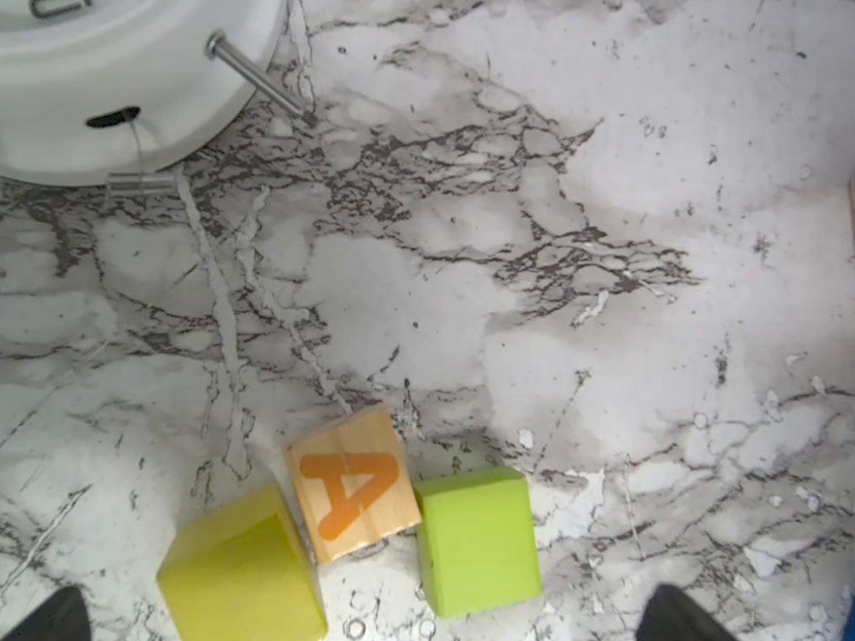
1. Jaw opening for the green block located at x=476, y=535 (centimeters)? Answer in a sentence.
The width of the green block located at x=476, y=535 is 3.2 cm.
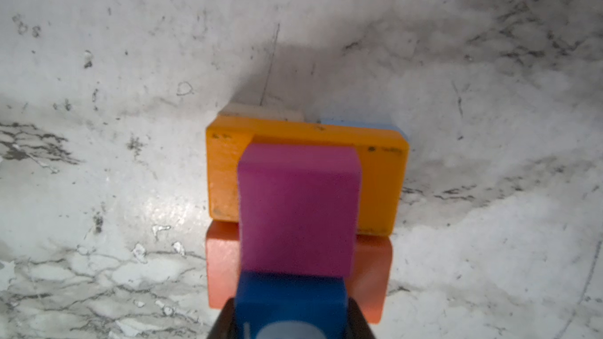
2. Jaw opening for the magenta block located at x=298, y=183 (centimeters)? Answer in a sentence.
The width of the magenta block located at x=298, y=183 is 2.9 cm.
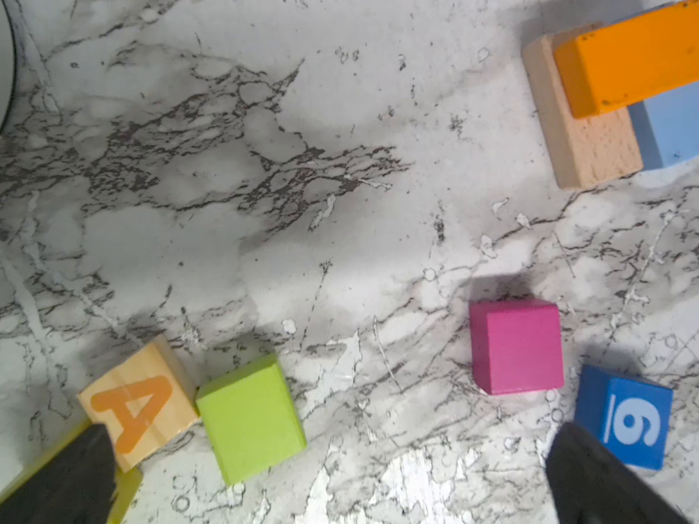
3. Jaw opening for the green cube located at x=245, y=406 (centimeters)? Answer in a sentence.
The width of the green cube located at x=245, y=406 is 3.0 cm.
